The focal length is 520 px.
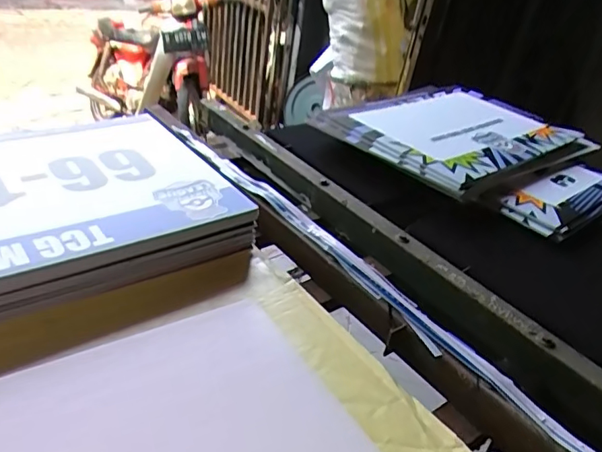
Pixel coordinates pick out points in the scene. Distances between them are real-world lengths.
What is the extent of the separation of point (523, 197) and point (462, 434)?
60.1 cm

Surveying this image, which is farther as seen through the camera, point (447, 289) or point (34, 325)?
point (447, 289)

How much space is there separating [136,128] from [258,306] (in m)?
0.47

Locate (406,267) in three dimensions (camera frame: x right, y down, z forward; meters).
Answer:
(0.177, 0.069, 0.879)

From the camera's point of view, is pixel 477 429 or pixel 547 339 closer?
pixel 477 429

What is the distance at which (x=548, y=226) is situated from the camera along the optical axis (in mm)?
1025

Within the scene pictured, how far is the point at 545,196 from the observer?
1116 millimetres

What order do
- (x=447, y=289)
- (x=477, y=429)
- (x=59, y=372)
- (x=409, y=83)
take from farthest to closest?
(x=409, y=83) → (x=447, y=289) → (x=477, y=429) → (x=59, y=372)

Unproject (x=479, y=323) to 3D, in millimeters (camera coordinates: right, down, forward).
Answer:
(267, 146, 782)

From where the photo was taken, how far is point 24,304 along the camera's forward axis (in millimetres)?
660

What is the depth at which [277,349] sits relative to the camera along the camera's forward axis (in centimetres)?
66.9

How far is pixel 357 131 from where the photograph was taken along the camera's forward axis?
120.9 cm

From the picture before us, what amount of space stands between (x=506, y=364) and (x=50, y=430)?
1.969 feet

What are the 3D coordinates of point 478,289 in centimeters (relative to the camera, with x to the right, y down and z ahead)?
(27.3, 9.7, 80.4)

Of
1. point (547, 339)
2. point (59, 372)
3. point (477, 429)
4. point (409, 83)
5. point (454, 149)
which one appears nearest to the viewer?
point (59, 372)

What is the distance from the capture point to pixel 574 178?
1.22m

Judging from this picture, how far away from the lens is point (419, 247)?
2.868 feet

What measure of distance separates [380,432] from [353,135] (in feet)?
2.48

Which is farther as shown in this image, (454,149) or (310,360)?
(454,149)

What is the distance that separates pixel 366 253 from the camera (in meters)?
0.94

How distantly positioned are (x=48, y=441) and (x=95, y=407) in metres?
0.06

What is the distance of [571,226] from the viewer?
3.394 ft

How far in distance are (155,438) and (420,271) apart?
487 mm
